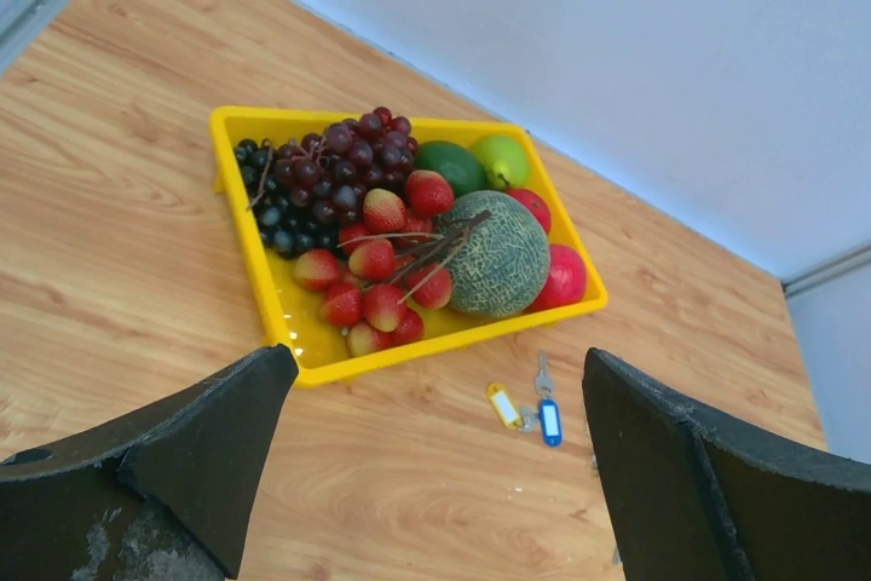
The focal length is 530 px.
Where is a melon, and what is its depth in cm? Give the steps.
Pixel: (500, 265)
Opposite edges: (493, 190), (502, 316)
Size in the image = sqrt((502 - 493)^2 + (316 - 190)^2) = 126 px
Physical size ≈ 11.4 cm
Distance from the camera = focal length * physical size / size in the image = 530 * 11.4 / 126 = 48.0 cm
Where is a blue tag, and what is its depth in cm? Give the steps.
Pixel: (546, 408)
Opposite edges: (546, 398), (554, 446)
Size in the image = sqrt((554 - 546)^2 + (446 - 398)^2) = 49 px
Physical size ≈ 4.8 cm
Distance from the camera = focal length * physical size / size in the image = 530 * 4.8 / 49 = 51.9 cm
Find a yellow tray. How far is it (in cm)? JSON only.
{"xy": [322, 350], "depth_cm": 44.6}
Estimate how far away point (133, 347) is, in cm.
37.7
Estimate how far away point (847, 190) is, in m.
0.80
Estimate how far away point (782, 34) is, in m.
0.62
